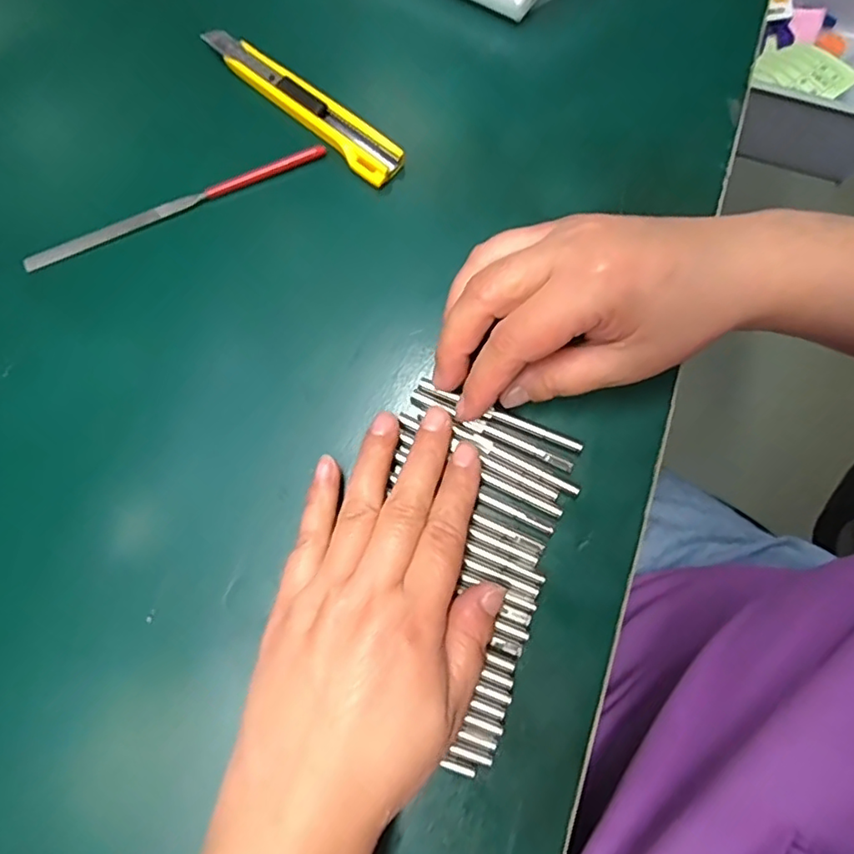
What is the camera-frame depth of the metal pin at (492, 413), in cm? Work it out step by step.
Edges: (418, 384), (579, 452)
Physical size parallel to the image plane ≈ 8.0 cm
Size in the image = √((579 - 418)² + (452 - 384)²) = 175 px
Focal length ≈ 580 px
Distance = focal length × physical size / size in the image = 580 × 8.0 / 175 = 26.5 cm
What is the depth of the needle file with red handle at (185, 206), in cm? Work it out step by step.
Edges: (23, 267), (326, 149)
Physical size parallel to the image plane ≈ 16.8 cm
Size in the image = √((326 - 23)² + (267 - 149)²) = 325 px
Distance = focal length × physical size / size in the image = 580 × 16.8 / 325 = 30.0 cm
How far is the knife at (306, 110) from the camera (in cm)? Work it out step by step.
Edges: (209, 31), (394, 175)
Physical size parallel to the image plane ≈ 12.4 cm
Size in the image = √((394 - 209)² + (175 - 31)²) = 234 px
Distance = focal length × physical size / size in the image = 580 × 12.4 / 234 = 30.7 cm
